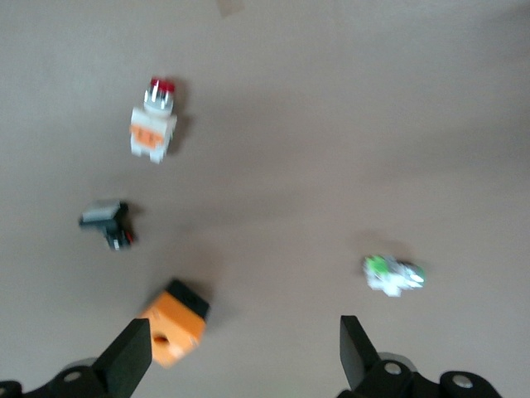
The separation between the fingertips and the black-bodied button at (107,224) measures 28 centimeters.
